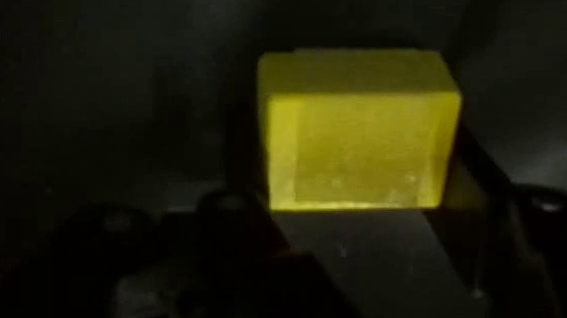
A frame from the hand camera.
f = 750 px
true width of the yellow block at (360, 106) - 38 mm.
